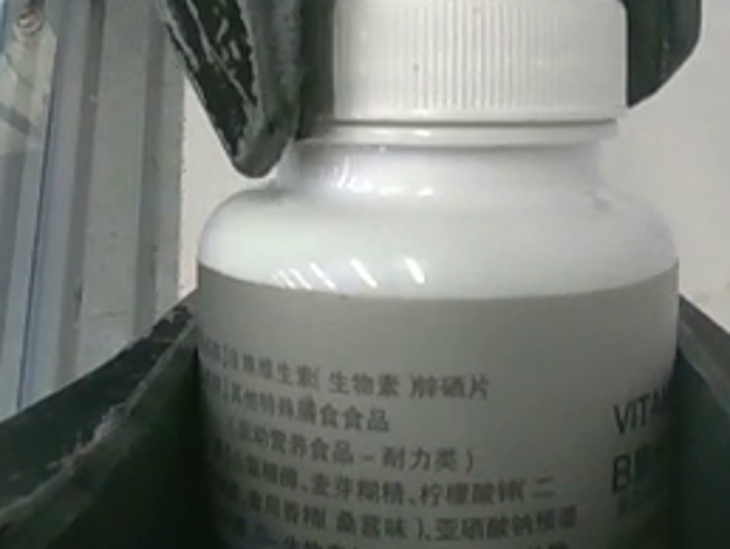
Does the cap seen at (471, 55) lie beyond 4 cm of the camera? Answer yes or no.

yes

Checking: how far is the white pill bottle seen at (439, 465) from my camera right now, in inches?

roughly 3.8 in

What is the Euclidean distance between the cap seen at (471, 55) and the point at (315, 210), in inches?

roughly 0.8 in

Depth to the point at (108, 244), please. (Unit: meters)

roughly 0.446 m

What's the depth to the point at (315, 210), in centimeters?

roughly 10.0 cm

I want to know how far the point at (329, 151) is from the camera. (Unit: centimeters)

roughly 10.2 cm

